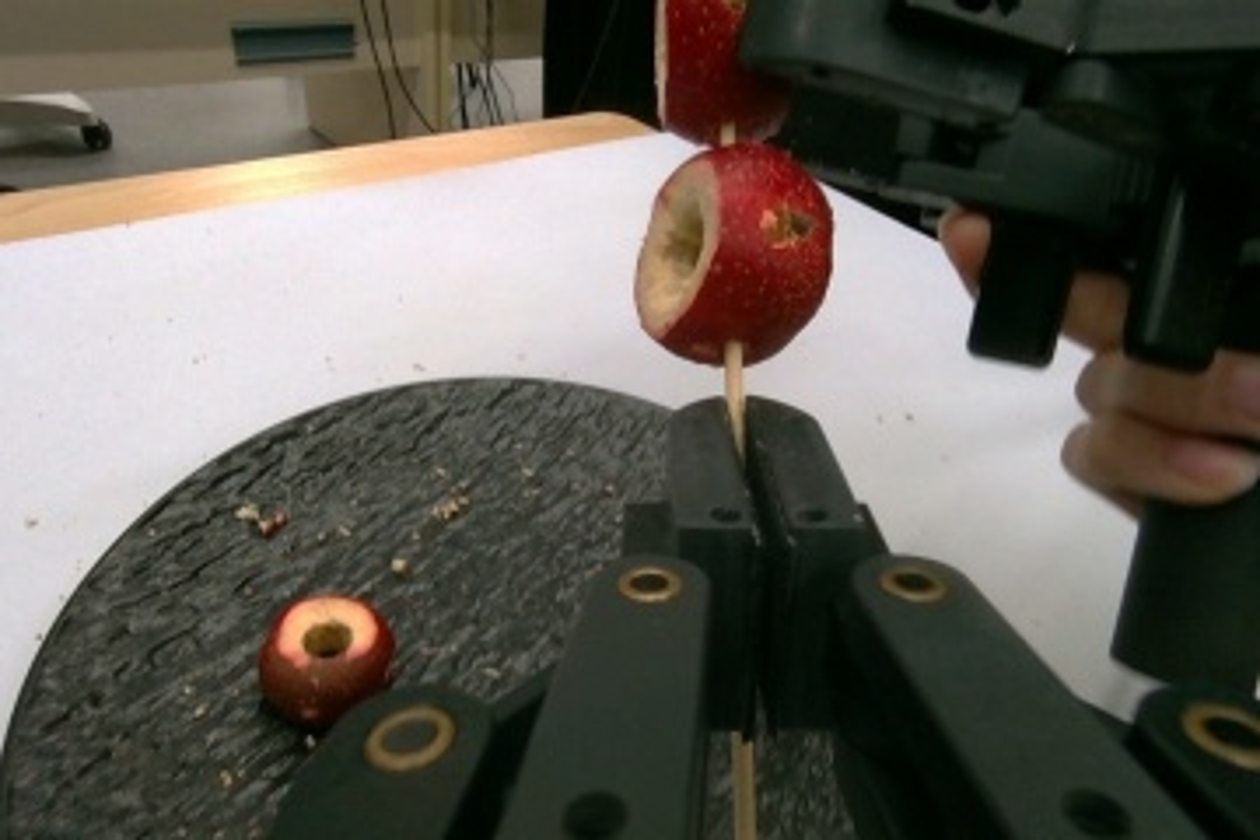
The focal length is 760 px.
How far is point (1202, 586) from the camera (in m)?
0.136
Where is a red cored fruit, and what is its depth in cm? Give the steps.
Location: (736, 246)
Edge pixels: (733, 148), (733, 341)
Size in the image = 341 − 148 = 193 px
Physical size ≈ 2.2 cm
Depth = focal length × physical size / size in the image = 760 × 2.2 / 193 = 8.7 cm
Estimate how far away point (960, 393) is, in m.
0.356
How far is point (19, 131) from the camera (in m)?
1.562
